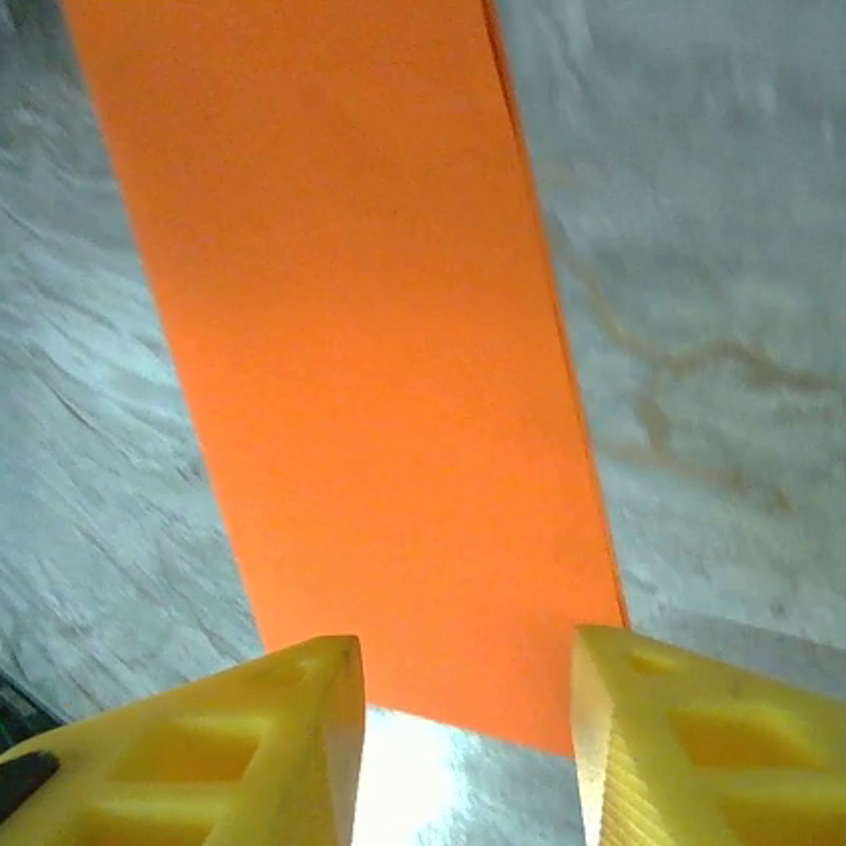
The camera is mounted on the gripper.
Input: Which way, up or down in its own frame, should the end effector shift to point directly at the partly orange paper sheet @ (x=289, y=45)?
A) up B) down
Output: A)
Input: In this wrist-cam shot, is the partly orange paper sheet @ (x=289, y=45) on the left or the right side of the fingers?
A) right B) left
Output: B)
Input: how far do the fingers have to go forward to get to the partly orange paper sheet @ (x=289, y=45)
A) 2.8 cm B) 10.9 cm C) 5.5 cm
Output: C)
